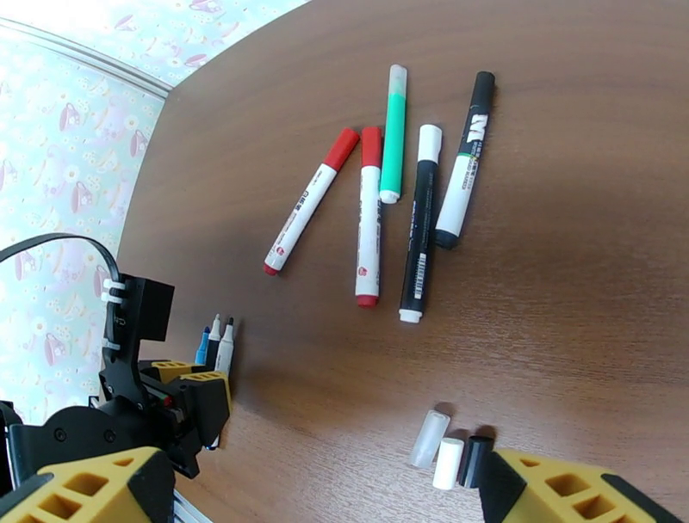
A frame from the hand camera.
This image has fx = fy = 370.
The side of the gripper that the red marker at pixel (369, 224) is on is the right.
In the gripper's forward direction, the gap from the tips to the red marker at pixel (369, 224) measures 19 cm.
